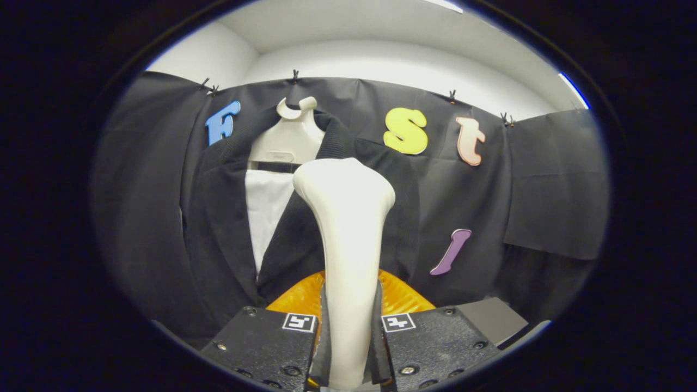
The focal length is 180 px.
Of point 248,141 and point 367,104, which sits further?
point 367,104

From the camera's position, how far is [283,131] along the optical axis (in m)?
0.233

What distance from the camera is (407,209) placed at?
9.24 inches

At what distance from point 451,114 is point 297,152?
82.2cm

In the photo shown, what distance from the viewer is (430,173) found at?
0.684 meters

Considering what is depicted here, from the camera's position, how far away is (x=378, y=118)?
0.686m

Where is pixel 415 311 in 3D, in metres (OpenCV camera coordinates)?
(0.033, 0.070, 0.070)

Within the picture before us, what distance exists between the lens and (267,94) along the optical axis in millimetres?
647

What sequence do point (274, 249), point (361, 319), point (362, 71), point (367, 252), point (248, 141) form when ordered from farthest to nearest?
point (362, 71)
point (248, 141)
point (274, 249)
point (367, 252)
point (361, 319)

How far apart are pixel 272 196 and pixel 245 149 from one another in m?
0.100

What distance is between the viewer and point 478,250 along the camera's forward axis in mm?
705

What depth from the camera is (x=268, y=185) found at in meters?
0.213

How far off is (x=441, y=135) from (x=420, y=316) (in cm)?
82.1

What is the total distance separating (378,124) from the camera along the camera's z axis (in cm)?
68.7

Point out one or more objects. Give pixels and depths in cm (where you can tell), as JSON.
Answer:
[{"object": "black jacket", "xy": [228, 234]}, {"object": "white shirt", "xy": [267, 212], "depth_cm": 21.5}, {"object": "white garment steamer", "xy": [348, 239], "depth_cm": 11.4}, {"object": "white hanger", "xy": [288, 139]}, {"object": "black cloth wall", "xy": [544, 190]}]

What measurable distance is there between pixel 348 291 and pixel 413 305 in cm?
4.2

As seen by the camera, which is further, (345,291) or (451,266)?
(451,266)

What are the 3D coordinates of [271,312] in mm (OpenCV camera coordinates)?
(-41, 65, 61)
